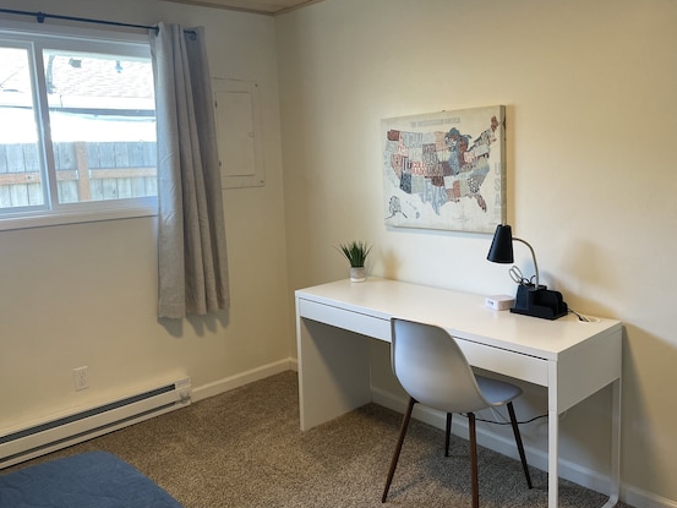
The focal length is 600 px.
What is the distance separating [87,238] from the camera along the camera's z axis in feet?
10.1

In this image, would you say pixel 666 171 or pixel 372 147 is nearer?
pixel 666 171

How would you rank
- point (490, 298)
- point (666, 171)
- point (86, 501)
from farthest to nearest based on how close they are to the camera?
point (490, 298) > point (666, 171) > point (86, 501)

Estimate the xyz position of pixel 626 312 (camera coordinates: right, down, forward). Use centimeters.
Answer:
(110, 22, 230)

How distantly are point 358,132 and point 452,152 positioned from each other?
0.70 m

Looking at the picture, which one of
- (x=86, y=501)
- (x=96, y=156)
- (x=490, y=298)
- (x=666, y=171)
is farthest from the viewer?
(x=96, y=156)

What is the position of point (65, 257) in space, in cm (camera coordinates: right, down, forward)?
(-135, 2, 301)

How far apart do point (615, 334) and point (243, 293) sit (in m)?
2.19

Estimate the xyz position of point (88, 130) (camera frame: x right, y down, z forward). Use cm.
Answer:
(-128, -63, 308)

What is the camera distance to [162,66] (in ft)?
10.2

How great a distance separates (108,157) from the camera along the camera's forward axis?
316 centimetres

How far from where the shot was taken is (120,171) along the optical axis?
10.5ft

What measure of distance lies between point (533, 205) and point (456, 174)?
386 millimetres

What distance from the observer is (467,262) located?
281 centimetres

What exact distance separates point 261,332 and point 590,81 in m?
2.44

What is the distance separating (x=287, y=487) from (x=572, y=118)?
192cm

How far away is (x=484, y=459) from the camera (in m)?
2.78

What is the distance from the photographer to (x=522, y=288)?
8.01 feet

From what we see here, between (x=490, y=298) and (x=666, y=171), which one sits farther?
(x=490, y=298)

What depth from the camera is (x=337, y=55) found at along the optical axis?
3303 millimetres

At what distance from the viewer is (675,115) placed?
2.07 m

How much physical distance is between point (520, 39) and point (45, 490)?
2.36 metres

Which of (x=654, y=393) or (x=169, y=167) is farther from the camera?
(x=169, y=167)
